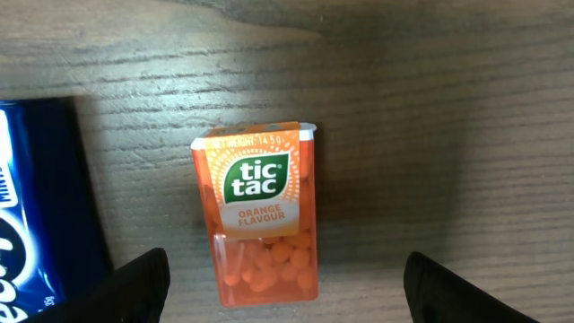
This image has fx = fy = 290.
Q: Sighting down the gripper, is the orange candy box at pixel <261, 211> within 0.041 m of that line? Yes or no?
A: Yes.
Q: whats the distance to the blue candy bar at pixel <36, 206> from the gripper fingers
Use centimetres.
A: That's about 8.0 cm.
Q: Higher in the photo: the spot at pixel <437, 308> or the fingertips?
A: The fingertips are higher in the photo.
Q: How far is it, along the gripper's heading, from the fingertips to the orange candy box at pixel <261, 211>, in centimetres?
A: Roughly 0.7 cm.
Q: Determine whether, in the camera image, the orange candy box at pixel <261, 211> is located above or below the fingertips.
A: The orange candy box at pixel <261, 211> appears above the fingertips in the camera image.
